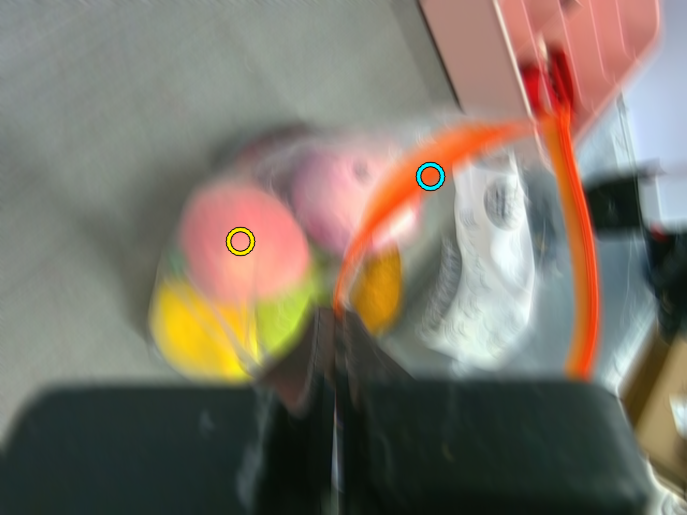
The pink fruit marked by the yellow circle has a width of 6.3cm.
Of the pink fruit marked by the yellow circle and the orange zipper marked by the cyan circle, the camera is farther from the pink fruit.
